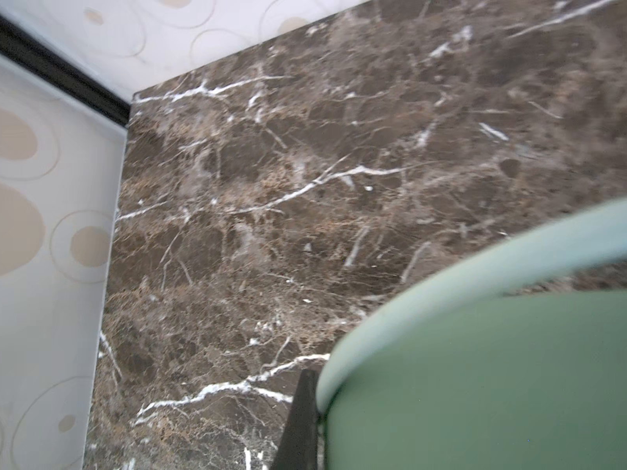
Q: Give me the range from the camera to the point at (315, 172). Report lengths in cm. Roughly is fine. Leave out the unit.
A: 29
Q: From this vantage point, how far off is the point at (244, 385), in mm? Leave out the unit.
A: 266
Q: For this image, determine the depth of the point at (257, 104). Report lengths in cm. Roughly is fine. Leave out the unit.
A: 34
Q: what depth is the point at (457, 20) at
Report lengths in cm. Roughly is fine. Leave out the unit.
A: 26
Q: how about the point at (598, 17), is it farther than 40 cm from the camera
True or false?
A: false
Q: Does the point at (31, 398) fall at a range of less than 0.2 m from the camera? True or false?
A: false
